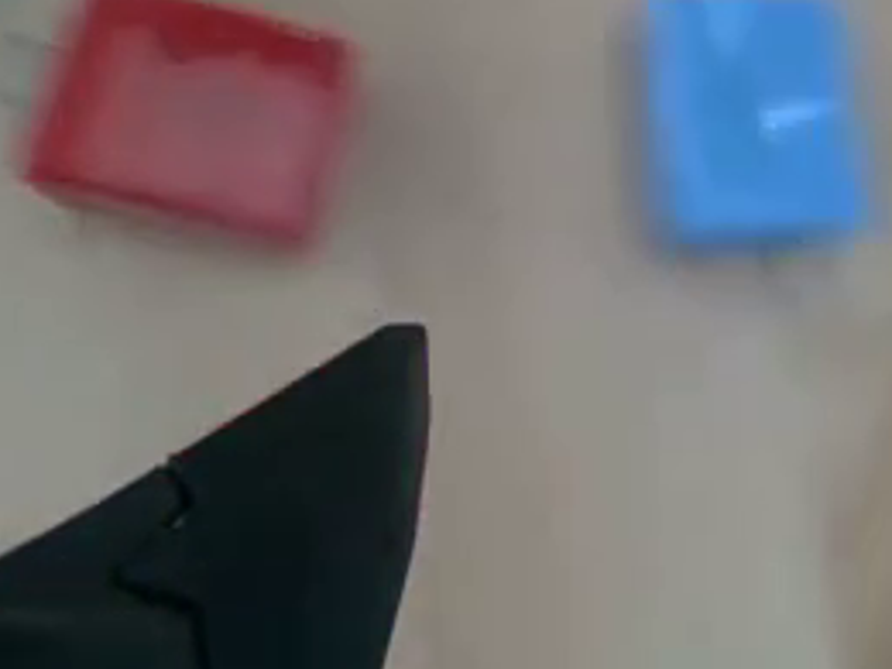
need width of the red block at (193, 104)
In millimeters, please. 59 mm
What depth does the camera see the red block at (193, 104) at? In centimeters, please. 22.5 cm
